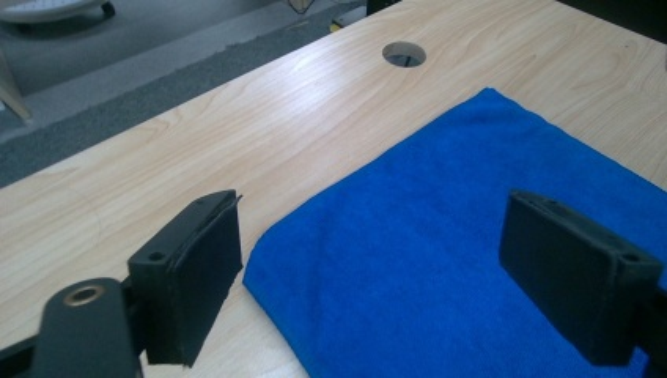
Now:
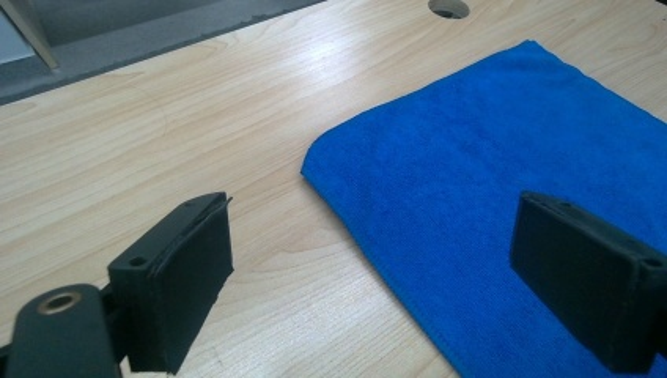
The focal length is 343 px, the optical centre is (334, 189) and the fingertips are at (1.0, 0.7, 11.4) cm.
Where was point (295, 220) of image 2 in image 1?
[239, 339]
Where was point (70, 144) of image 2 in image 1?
out of view
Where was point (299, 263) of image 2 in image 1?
out of view
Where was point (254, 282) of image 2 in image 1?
out of view
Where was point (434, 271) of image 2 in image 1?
out of view
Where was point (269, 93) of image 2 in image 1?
[213, 180]
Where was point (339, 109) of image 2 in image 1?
[287, 192]
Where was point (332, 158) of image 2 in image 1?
[277, 260]
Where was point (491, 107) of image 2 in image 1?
[450, 173]
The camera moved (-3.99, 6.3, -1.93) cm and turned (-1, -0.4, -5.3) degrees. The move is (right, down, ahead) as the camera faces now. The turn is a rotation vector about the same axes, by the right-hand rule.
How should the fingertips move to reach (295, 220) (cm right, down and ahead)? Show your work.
Match in image 1: (239, 339)
Lens distortion: small
With the camera's turn undone = (239, 339) rotated by (1, 0.4, 5.3) degrees = (229, 322)
Shift in y = 322 - 220 = 102 px
Pixels from centre = 322 - 189 = 133 px
Depth = (focal length × move down - pixels from centre × move ahead) / shift = (343 × 6.3 - 133 × (-1.93)) / 102 = (2160.9 - (-256.69)) / 102 = 2417.59 / 102 = 23.7 cm
Right of the camera = (x - centre x) × depth / focal length = (295 - 334) × 23.7 / 343 = -2.7 cm
Down from the camera = (y - centre y) × depth / focal length = (220 - 189) × 23.7 / 343 = 2.1 cm
From the fingertips = (right, down, depth) - fingertips = (-2.7, 2.1, 23.7) - (1.0, 0.7, 11.4) = (-3.7, 1.4, 12.3) cm
Would the fingertips close on that exact spot? no
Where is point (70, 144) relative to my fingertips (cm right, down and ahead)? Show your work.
Match in image 1: out of view, so can't triangulate
Depth by eye ≈ 25.8 cm
Right of the camera ≈ -20.1 cm
Down from the camera ≈ -3.4 cm
From the fingertips = (right, down, depth) - fingertips = (-20.1, -3.4, 25.8) - (1.0, 0.7, 11.4) = (-21.1, -4.1, 14.4) cm
Would the fingertips close on that exact spot? no
